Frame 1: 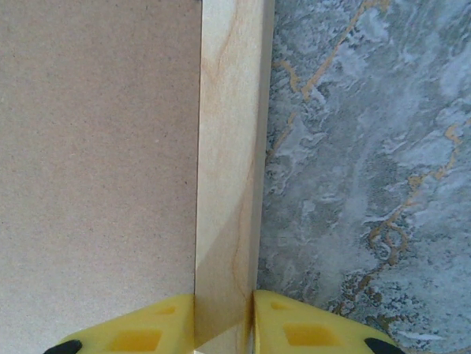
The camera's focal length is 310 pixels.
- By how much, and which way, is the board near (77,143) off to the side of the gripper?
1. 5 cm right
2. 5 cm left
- 2
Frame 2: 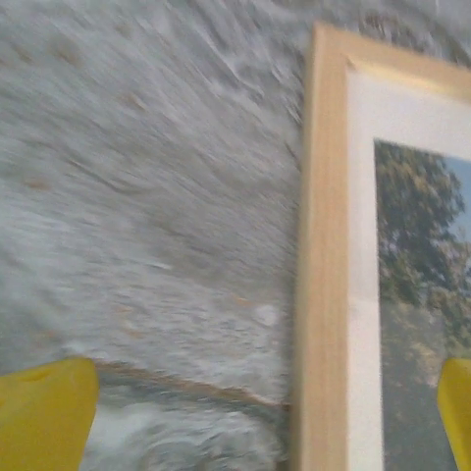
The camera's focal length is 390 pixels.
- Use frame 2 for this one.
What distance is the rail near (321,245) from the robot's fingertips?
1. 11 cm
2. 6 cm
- 1
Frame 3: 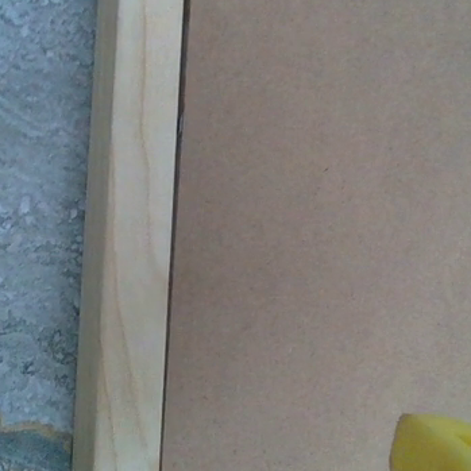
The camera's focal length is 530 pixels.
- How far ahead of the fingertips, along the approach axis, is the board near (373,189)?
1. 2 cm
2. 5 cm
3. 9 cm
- 3
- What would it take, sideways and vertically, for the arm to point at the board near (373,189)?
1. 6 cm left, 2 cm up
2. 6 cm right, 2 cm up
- 2
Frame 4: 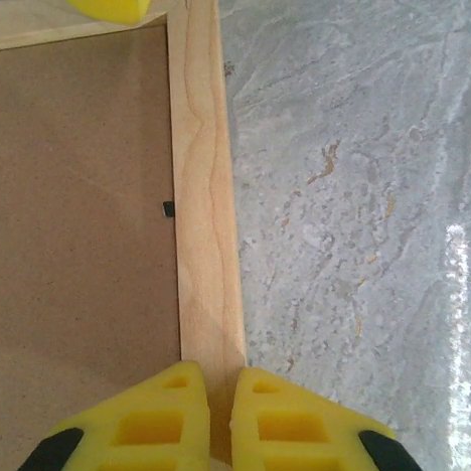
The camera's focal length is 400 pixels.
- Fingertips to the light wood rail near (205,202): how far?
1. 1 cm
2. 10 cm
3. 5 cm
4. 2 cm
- 3
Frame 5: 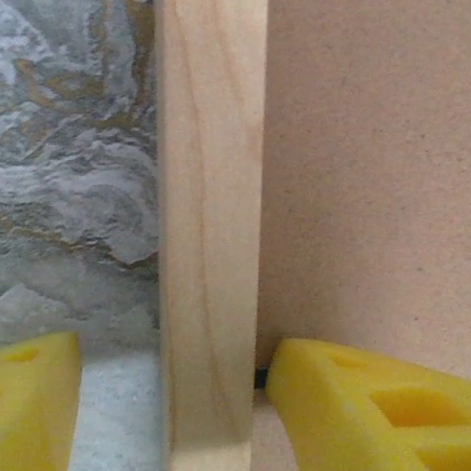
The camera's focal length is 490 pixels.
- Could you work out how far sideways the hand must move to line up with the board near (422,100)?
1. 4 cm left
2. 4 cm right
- 2
